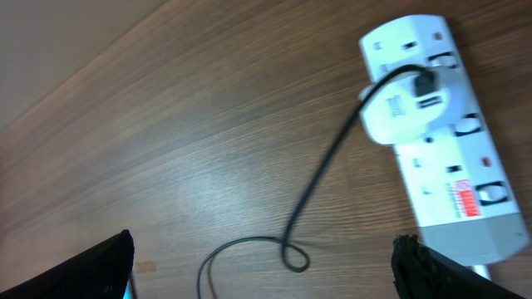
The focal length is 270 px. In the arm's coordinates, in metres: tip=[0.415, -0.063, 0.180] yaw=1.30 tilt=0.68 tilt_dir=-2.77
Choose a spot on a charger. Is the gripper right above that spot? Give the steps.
Charger: at (418, 104)
Going straight down, the gripper lands at: (349, 201)
Gap right in the picture ≈ 0.059 m
Gap up in the picture ≈ 0.078 m
Picture right, in the arm's axes = (cos(yaw), sin(yaw)) = (cos(1.30), sin(1.30)) = (0.267, 0.964)
Picture up, in the arm's axes = (-sin(yaw), cos(yaw)) = (-0.964, 0.267)
Move = gap right × picture right + gap up × picture up = 0.059 × (0.267, 0.964) + 0.078 × (-0.964, 0.267) = (-0.059, 0.078) m
Goal = tip + move = (0.415, -0.063) + (-0.059, 0.078) = (0.356, 0.015) m
Length of the move = √((-0.059)² + 0.078²) = 0.098 m
Lined up (within 0.02 m)? 0.098 ≥ 0.02, so no
